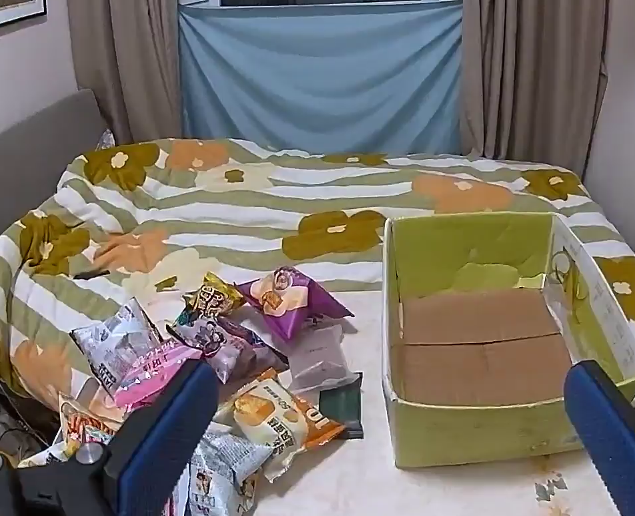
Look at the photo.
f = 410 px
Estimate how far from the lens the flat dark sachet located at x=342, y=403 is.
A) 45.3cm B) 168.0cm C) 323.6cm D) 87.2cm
A
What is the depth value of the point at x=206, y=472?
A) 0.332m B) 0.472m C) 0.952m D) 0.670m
A
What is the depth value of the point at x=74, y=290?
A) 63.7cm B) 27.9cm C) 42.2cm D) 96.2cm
D
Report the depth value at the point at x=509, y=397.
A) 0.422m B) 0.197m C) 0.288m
A
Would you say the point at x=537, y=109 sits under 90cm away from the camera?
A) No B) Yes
A
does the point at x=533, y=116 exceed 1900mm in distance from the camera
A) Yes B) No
B
